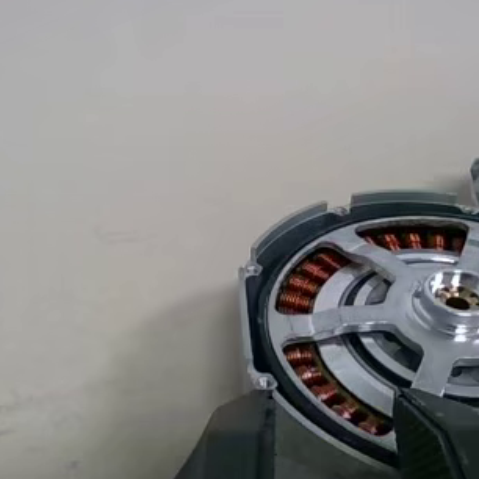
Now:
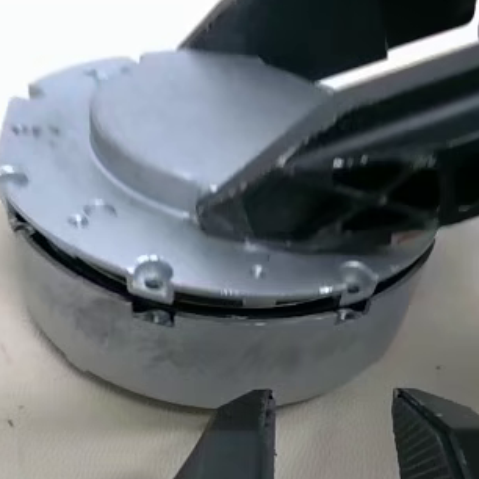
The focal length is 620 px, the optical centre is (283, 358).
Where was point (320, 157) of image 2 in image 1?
moved
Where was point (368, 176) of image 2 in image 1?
moved
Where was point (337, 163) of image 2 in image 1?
moved
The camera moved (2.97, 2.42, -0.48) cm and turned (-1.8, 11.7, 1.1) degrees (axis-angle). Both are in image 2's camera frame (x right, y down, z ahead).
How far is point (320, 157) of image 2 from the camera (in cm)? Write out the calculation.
In image 1: it moved, so can't triangulate
Estimated depth ≈ 8.8 cm
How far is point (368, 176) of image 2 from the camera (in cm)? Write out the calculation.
In image 1: it moved, so can't triangulate
Estimated depth ≈ 8.9 cm
